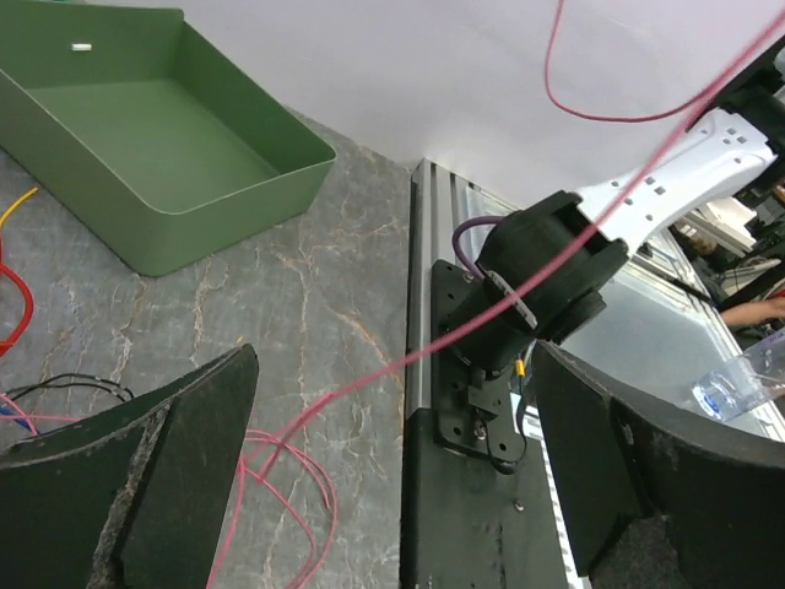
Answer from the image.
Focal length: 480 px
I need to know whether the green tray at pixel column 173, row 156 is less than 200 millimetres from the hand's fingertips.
no
